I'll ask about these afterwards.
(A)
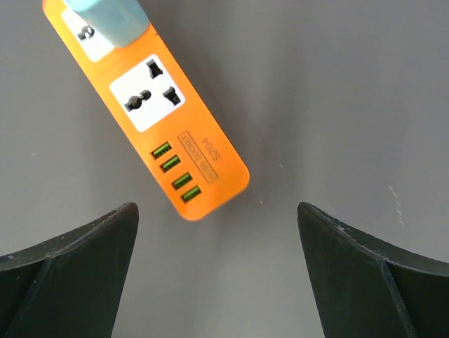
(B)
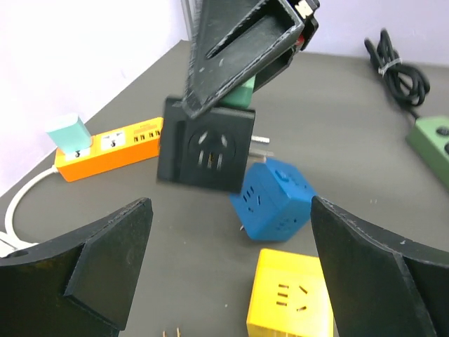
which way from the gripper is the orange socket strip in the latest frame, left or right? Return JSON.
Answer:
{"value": "left"}
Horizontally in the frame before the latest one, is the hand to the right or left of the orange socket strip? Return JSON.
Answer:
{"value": "right"}
